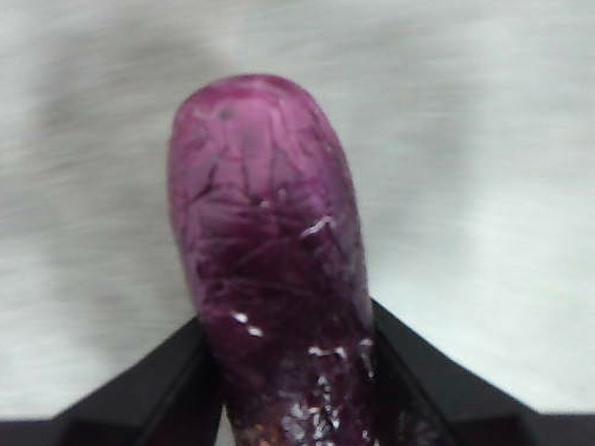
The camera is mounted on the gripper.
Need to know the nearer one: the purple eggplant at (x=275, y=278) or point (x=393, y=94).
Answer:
Pretty sure it's the purple eggplant at (x=275, y=278).
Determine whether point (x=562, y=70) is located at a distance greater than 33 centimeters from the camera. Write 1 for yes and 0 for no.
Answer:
0
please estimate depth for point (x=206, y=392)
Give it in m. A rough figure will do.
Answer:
Looks like 0.11 meters.
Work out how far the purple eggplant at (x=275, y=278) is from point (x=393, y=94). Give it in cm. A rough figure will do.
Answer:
Close to 7 centimeters.
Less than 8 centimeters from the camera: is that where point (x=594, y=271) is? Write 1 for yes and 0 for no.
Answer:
0
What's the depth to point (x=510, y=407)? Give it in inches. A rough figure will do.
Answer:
That's 3 inches.
